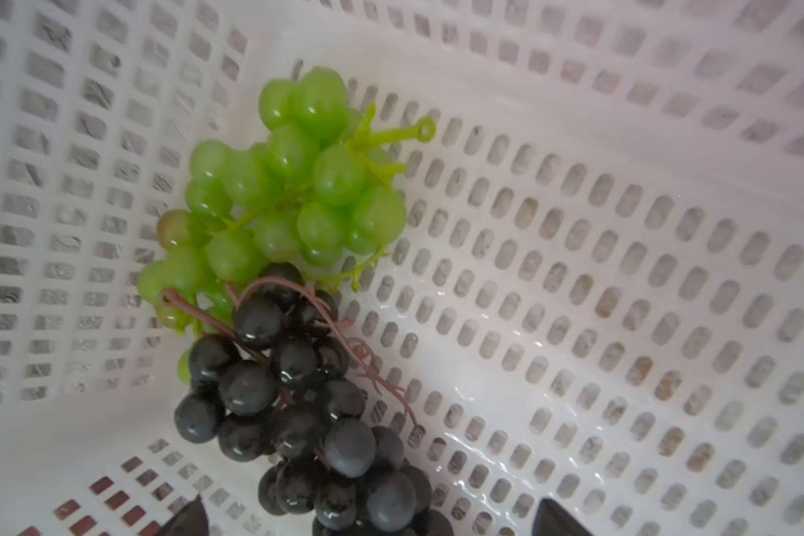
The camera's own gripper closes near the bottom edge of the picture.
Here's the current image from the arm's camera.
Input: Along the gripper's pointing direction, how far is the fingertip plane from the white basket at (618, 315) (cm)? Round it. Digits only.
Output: 5
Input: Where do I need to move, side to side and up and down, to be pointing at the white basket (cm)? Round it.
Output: right 9 / up 3
